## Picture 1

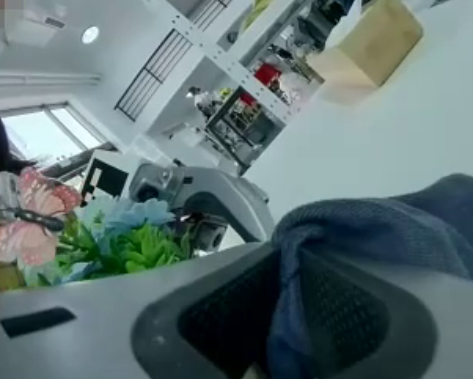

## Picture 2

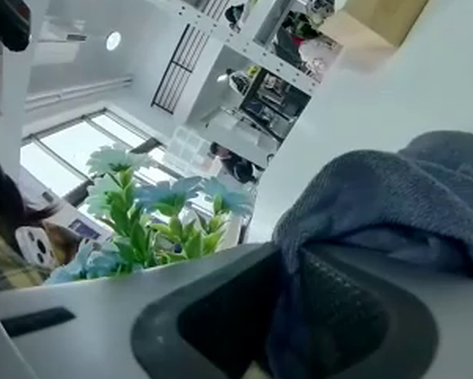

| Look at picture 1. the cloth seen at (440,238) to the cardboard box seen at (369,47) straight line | 0.27 meters |
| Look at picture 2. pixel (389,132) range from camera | 0.18 meters |
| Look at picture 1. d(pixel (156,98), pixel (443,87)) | 7.66 meters |
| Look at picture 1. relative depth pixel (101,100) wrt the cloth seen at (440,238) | 6.56 meters |
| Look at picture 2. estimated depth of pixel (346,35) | 0.29 meters |
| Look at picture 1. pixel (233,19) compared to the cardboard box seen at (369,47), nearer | the cardboard box seen at (369,47) |
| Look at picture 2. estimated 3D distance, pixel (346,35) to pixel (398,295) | 0.37 meters |
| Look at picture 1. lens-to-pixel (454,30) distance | 0.16 meters |
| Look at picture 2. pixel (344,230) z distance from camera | 0.09 meters |
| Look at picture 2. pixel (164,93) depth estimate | 7.17 meters |
